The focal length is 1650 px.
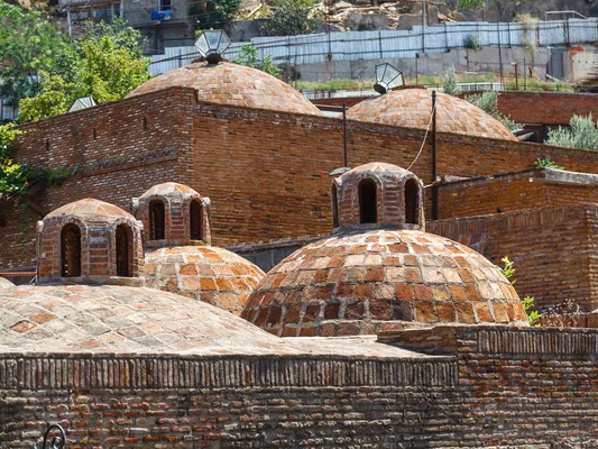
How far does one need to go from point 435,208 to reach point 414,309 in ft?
35.3

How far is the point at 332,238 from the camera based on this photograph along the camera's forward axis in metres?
18.1

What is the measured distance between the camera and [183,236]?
21.4 m

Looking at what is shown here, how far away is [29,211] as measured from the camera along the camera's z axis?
2820 centimetres

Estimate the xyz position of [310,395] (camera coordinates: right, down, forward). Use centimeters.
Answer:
(9, 138, 1334)

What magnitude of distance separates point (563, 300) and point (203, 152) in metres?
6.93

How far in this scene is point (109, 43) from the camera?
4056 cm

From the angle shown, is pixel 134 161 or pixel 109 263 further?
pixel 134 161

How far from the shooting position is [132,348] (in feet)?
42.9

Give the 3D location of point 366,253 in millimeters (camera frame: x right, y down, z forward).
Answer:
(708, 301, 17386)

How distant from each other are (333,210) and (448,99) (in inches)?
506

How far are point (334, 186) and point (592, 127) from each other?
71.0 ft

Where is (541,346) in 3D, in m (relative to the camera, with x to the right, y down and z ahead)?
(2.27, 1.14, 15.49)

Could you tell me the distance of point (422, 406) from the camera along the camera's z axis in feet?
47.1

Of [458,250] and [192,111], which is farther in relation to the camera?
[192,111]

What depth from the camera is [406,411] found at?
1419cm

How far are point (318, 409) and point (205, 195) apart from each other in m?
12.3

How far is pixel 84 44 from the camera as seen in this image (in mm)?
41035

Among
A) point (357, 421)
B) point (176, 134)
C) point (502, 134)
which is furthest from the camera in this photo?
point (502, 134)

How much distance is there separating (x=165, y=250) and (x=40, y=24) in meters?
39.6

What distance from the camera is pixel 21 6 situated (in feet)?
205

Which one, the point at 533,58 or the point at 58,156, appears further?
the point at 533,58

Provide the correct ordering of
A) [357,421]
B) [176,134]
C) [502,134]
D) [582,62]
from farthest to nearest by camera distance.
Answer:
1. [582,62]
2. [502,134]
3. [176,134]
4. [357,421]
